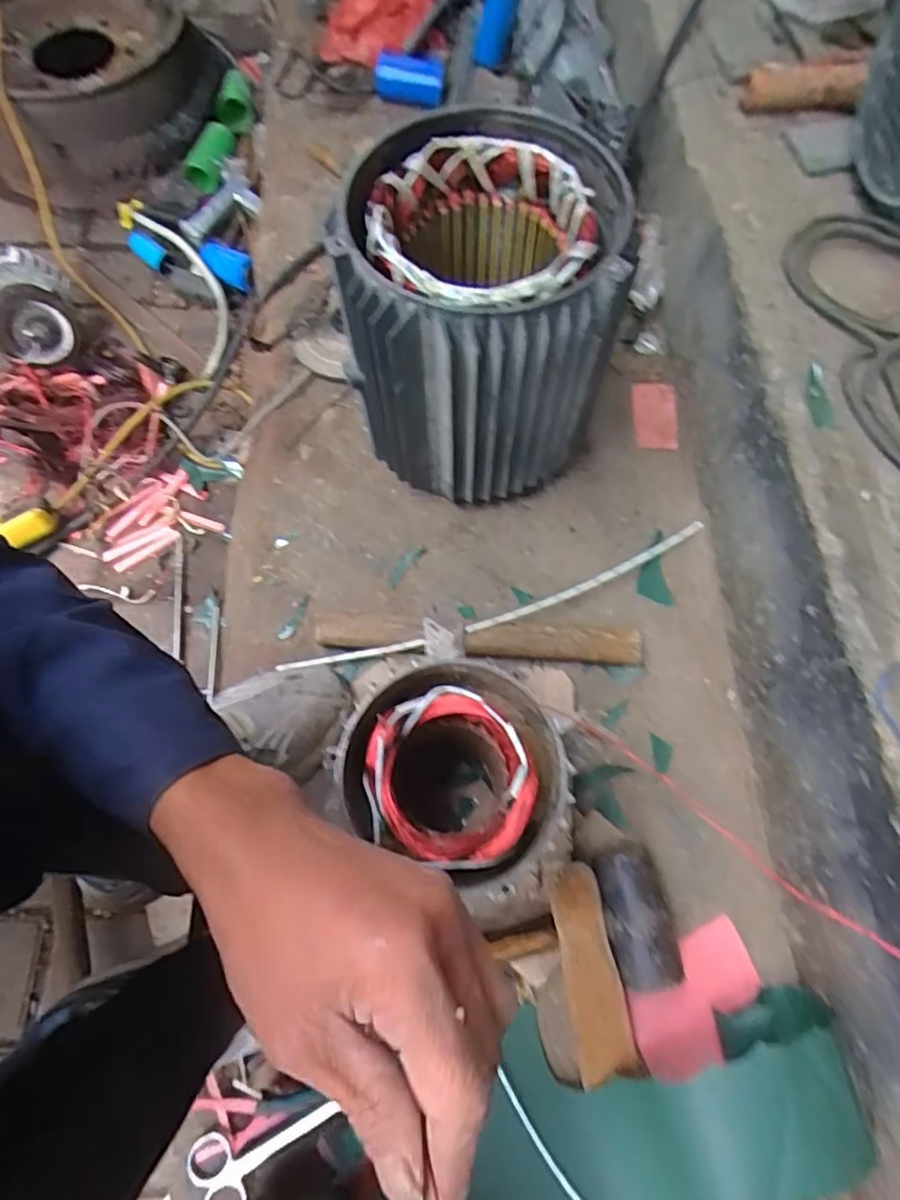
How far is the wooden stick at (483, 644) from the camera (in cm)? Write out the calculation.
Edge pixels: (314, 628), (643, 646)
Physical size ≈ 32.5 cm
Size in pixels = √((643 − 314)² + (646 − 628)²) = 329 px
Focal length ≈ 600 px
Distance from the camera = focal length × physical size ÷ size in pixels = 600 × 32.5 ÷ 329 = 59.3 cm
